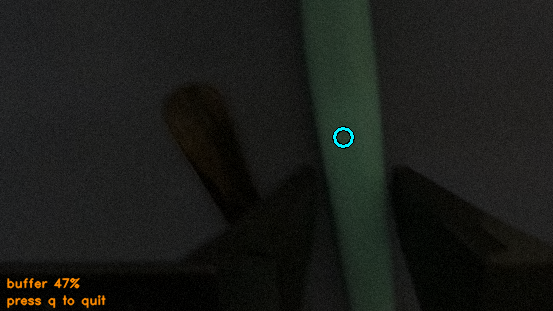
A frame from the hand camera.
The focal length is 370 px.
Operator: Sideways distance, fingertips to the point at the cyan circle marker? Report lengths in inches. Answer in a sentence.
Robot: I need to move sideways to line up with the point at the cyan circle marker, and the move is 0.3 inches to the left.
